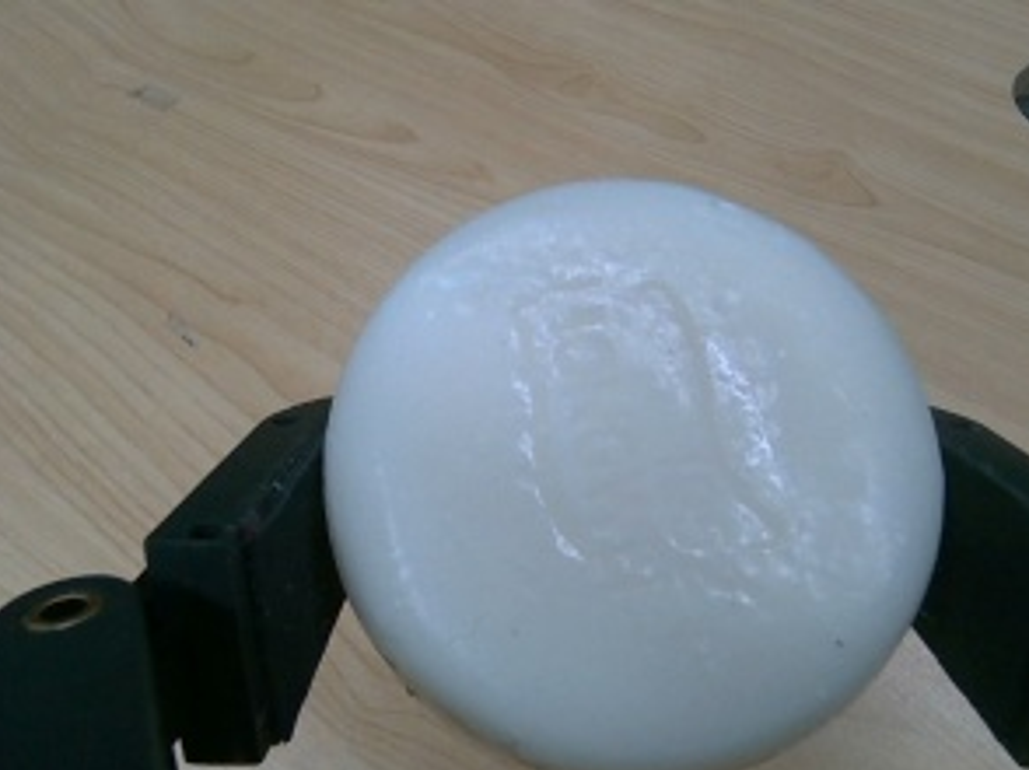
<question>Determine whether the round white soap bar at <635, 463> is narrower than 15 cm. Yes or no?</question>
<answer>Yes</answer>
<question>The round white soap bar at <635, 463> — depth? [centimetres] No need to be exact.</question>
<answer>7</answer>
